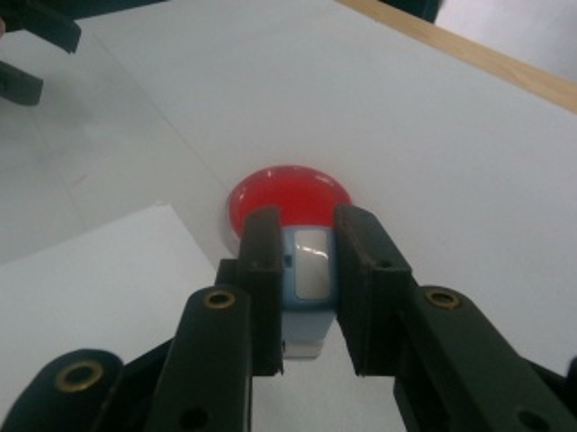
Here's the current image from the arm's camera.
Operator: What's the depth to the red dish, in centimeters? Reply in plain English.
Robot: 25.2 centimetres, roughly.
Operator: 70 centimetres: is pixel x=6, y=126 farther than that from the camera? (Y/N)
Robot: N
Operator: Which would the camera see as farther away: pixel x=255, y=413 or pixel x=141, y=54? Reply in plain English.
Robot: It would be pixel x=141, y=54.
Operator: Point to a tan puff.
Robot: I can't spot any tan puff.
